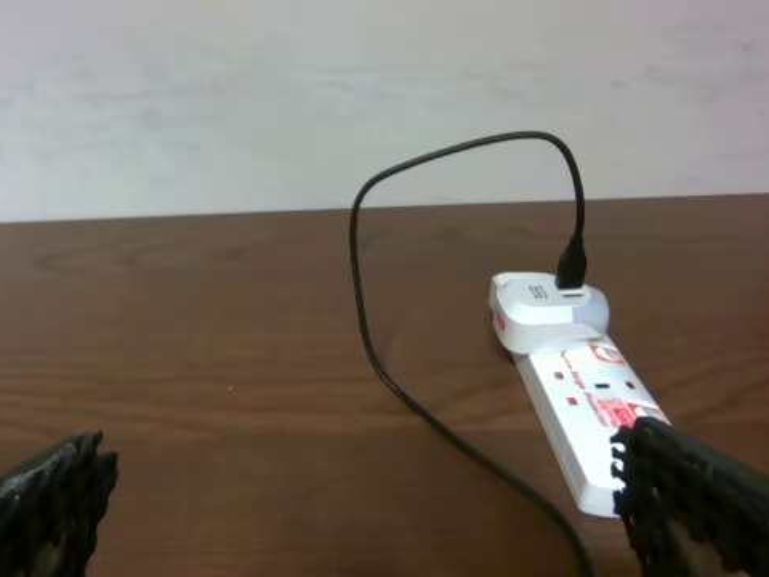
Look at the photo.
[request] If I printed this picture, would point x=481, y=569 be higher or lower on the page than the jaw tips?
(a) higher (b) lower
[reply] (b)
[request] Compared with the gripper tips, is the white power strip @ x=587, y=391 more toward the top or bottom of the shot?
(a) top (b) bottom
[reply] (a)
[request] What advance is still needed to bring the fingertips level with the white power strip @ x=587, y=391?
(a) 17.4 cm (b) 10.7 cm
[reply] (a)
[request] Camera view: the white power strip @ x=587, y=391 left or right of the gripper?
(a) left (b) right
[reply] (b)
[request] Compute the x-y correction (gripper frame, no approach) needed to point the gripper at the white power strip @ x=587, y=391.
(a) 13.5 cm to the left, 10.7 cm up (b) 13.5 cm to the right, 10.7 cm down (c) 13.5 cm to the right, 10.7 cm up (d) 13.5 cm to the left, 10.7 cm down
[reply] (b)
